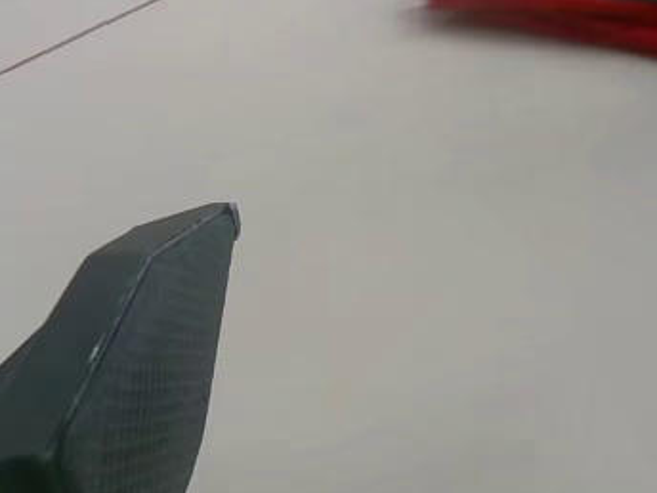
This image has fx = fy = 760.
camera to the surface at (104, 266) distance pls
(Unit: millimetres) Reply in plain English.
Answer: The surface at (104, 266) appears at a camera distance of 76 millimetres.
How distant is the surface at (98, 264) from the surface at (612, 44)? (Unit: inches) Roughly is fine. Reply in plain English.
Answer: The straight-line distance between the surface at (612, 44) and the surface at (98, 264) is 14 inches.
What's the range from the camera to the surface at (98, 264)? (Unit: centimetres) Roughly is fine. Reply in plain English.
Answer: The distance between the lens and the surface at (98, 264) is 8 centimetres.
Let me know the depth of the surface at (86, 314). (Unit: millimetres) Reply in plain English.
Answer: The camera is separated from the surface at (86, 314) by 70 millimetres.
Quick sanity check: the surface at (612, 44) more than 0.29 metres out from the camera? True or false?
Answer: true
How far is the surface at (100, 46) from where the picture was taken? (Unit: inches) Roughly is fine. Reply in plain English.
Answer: Measured from the camera, the surface at (100, 46) is 14 inches away.
